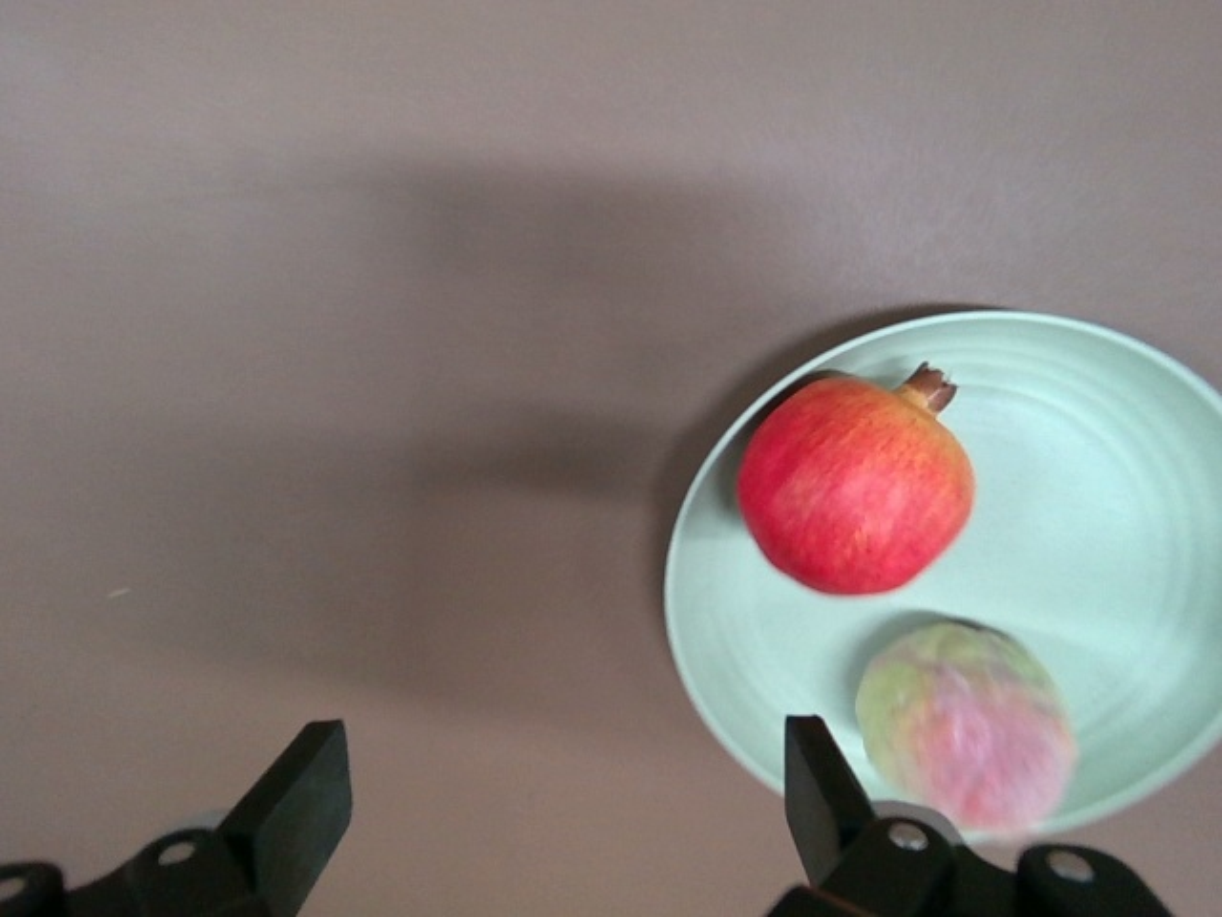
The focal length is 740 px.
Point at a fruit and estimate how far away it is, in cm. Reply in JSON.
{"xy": [854, 482], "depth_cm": 23.8}
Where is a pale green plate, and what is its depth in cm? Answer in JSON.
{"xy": [1089, 553], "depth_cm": 29.2}
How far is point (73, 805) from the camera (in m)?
0.43
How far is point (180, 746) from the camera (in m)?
0.40
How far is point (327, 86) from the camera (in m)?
0.29
